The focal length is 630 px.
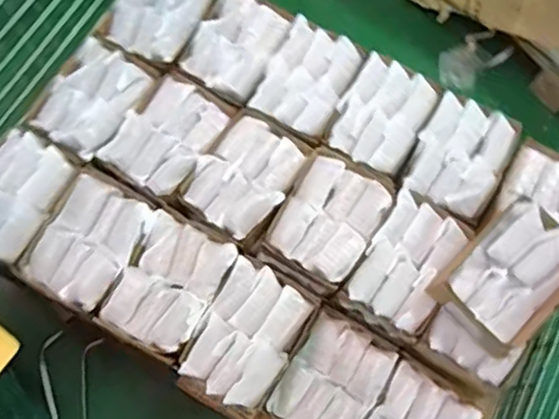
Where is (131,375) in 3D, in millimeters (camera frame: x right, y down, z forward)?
(-310, 347, 1306)

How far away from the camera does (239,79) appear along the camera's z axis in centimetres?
112.0

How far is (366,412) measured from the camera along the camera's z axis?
102.6cm

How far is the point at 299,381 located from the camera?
3.393 feet

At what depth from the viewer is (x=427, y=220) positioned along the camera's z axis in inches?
40.81

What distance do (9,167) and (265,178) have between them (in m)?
0.43

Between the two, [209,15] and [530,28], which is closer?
[209,15]

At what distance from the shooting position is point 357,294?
1.00m

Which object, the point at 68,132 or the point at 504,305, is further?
the point at 68,132

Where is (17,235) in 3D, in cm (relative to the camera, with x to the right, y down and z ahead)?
(-42.5, 4.3, 101.3)

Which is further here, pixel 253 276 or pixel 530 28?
pixel 530 28

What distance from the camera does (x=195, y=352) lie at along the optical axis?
0.96 m

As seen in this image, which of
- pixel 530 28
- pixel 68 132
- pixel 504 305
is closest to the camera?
pixel 504 305

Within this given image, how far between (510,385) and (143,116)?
794 millimetres

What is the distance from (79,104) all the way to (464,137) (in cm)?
68.1

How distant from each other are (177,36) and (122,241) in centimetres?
40.6

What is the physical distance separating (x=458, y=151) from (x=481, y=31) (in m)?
0.60

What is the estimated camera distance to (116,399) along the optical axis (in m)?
1.30

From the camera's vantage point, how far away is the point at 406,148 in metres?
1.09

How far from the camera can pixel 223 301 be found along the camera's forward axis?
99.5 cm

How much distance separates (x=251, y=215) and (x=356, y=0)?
92.1 cm

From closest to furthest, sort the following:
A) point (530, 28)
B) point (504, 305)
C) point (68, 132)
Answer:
point (504, 305) < point (68, 132) < point (530, 28)

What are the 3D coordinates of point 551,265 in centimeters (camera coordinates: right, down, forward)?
(41.5, 8.5, 95.8)
